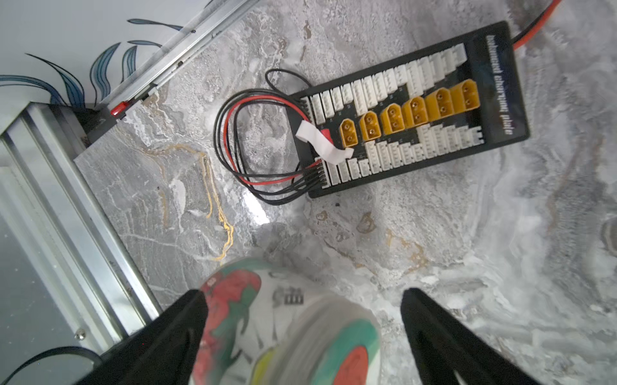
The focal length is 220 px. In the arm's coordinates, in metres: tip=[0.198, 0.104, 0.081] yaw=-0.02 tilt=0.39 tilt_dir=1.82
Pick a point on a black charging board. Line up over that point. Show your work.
Black charging board: pixel (489, 66)
Going straight down, the gripper lands at: (314, 241)
Error right in the image ≈ 0.105 m
Error up in the image ≈ 0.109 m
Image right, in the arm's axes = (cos(yaw), sin(yaw)) = (cos(-0.02), sin(-0.02)) = (1.000, -0.020)
Image up, in the arm's axes = (-sin(yaw), cos(yaw)) = (0.020, 1.000)
Move = error right × image right + error up × image up = 0.105 × (1.000, -0.020) + 0.109 × (0.020, 1.000) = (0.107, 0.107) m
Target = tip + move = (0.198, 0.104) + (0.107, 0.107) = (0.305, 0.211) m
Distance to move = √(0.107² + 0.107²) = 0.151 m
Lined up to begin with (within 0.02 m)? 0.151 ≥ 0.02, so no
